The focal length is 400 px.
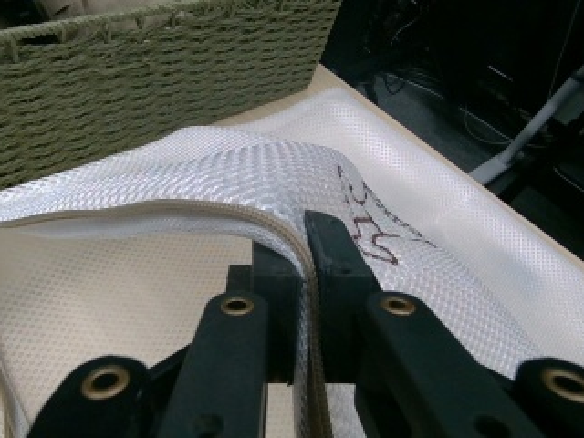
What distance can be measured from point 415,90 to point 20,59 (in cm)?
177.8

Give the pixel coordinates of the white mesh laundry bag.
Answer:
(101, 302)

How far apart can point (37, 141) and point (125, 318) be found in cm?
13.7

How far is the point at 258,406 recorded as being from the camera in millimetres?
50

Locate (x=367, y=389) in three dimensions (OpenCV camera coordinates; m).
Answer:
(0.013, 0.031, 0.072)

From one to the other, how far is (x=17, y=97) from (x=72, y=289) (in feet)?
0.408

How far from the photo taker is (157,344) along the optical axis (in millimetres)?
239

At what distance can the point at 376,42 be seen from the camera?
1.625m

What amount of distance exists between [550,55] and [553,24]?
102mm

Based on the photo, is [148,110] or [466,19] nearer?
[148,110]

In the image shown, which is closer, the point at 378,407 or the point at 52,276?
the point at 378,407

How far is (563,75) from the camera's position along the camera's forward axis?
4.733 ft

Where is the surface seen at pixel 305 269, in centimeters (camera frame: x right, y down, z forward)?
(0.3, 1.1, 8.7)

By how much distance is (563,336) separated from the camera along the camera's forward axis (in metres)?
0.320

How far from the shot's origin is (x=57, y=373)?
213mm

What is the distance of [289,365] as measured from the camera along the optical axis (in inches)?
3.21

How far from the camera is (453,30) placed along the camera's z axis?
1.623 m
